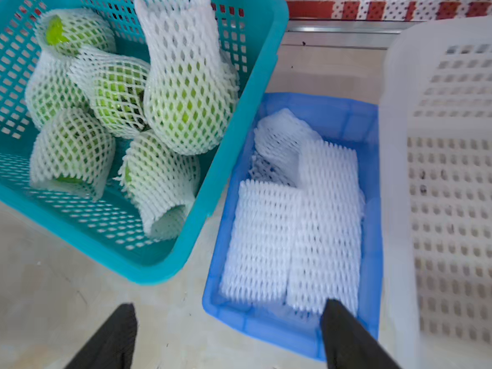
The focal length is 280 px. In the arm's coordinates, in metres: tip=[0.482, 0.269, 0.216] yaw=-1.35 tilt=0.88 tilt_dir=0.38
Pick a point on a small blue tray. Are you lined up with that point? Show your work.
Small blue tray: at (252, 326)
Where the gripper would land, going straight down: (259, 304)
Offset right in the picture ≈ -0.004 m
Offset up in the picture ≈ -0.014 m
Picture right, in the arm's axes = (cos(yaw), sin(yaw)) = (cos(-1.35), sin(-1.35)) = (0.219, -0.976)
Picture up, in the arm's axes = (-sin(yaw), cos(yaw)) = (0.976, 0.219)
Move = offset right · picture right + offset up · picture up = -0.004 · (0.219, -0.976) + (-0.014) · (0.976, 0.219) = (-0.015, 0.001) m
Goal = tip + move = (0.482, 0.269) + (-0.015, 0.001) = (0.467, 0.270) m
Distance to move = √((-0.015)² + 0.001²) = 0.015 m
Lined up (within 0.02 m)? 0.015 < 0.02, so yes
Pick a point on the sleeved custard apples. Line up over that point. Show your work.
Sleeved custard apples: at (188, 91)
Where the gripper would land, going straight down: (259, 304)
Offset right in the picture ≈ -0.040 m
Offset up in the picture ≈ 0.139 m
Picture right, in the arm's axes = (cos(yaw), sin(yaw)) = (cos(-1.35), sin(-1.35)) = (0.219, -0.976)
Picture up, in the arm's axes = (-sin(yaw), cos(yaw)) = (0.976, 0.219)
Move = offset right · picture right + offset up · picture up = -0.040 · (0.219, -0.976) + 0.139 · (0.976, 0.219) = (0.127, 0.069) m
Goal = tip + move = (0.482, 0.269) + (0.127, 0.069) = (0.609, 0.338) m
Distance to move = √(0.127² + 0.069²) = 0.145 m
Lined up before the move (within 0.02 m)? 0.145 ≥ 0.02, so no
